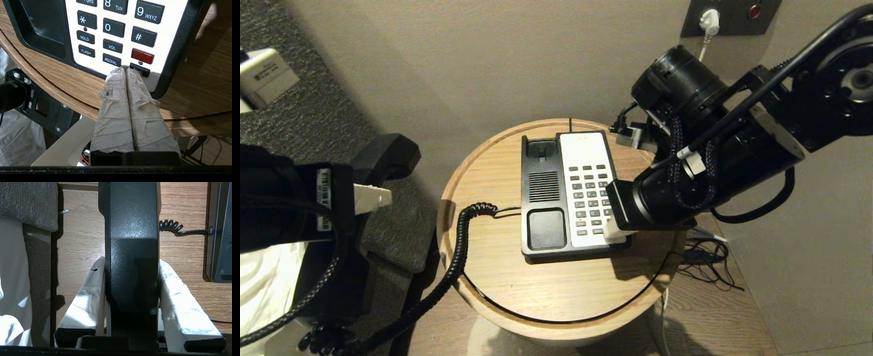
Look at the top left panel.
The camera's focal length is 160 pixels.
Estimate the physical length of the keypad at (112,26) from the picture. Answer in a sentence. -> I'd say 0.6 inches.
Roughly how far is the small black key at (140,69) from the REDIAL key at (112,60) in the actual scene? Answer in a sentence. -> The distance is about 0.9 inches.
